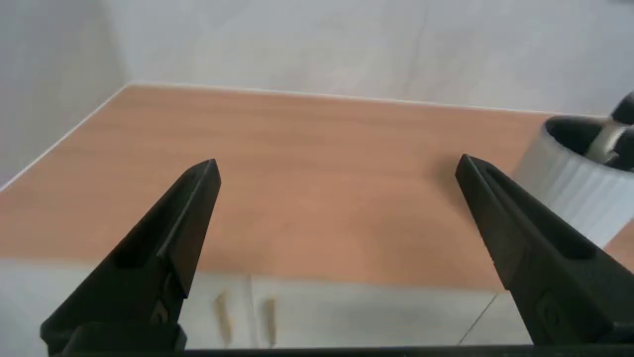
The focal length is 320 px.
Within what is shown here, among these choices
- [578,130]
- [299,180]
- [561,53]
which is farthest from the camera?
[561,53]

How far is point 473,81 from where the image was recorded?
918 millimetres

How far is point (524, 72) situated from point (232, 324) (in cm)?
100.0

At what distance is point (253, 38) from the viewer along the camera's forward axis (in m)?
0.83

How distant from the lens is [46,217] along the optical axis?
0.49m

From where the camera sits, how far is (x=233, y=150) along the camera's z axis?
2.186 ft

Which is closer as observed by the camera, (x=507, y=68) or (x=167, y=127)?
(x=167, y=127)

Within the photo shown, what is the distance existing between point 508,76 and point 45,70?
113.7cm

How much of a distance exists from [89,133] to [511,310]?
35.41 inches

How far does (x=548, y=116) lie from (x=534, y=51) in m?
0.22

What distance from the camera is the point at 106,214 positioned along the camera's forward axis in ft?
1.65

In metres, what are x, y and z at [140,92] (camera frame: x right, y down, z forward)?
(-0.454, -0.230, 0.819)

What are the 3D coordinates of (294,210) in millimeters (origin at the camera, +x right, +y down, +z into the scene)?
(-36, 49, 549)

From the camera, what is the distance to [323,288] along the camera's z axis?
50.6cm

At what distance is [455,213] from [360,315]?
0.840 ft

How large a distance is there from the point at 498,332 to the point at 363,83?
27.41 inches

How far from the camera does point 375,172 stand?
0.66 metres

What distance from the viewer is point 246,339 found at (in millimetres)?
674

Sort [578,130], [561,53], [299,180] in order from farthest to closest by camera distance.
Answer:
[561,53], [299,180], [578,130]

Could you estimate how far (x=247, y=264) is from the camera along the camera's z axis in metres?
0.46

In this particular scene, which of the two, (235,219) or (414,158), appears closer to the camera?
(235,219)

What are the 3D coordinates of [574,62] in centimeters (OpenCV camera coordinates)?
(72.6, -33.4, 88.3)

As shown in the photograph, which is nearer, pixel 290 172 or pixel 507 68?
pixel 290 172
